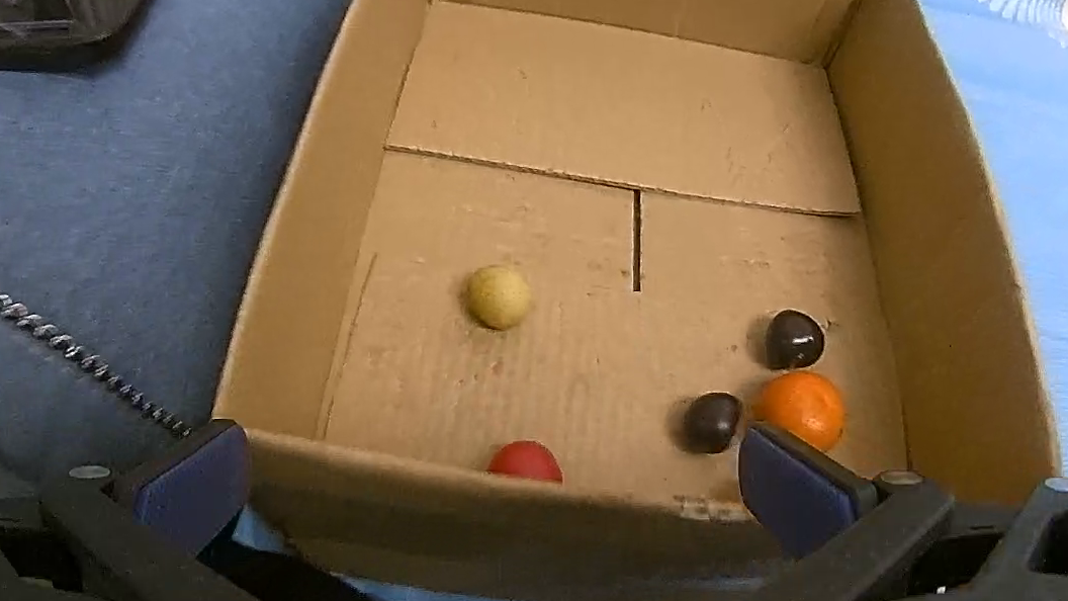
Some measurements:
> Which would survive longer if the image were gradually cropped from the left: the red fruit located at (529,457) or the phone? Format: JSON
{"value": "the red fruit"}
> If the image were displayed upside down on a monitor, which of the phone or the small yellow fruit located at (496,293) would a viewer see further up the screen? Format: JSON
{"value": "the small yellow fruit"}
> If the picture were gradually cropped from its right side, which of the phone or the small yellow fruit located at (496,293) would survive longer? Format: JSON
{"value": "the phone"}
> Trimming the picture strip by strip from its top, does the phone survive longer than the red fruit located at (529,457)? Format: JSON
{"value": "no"}
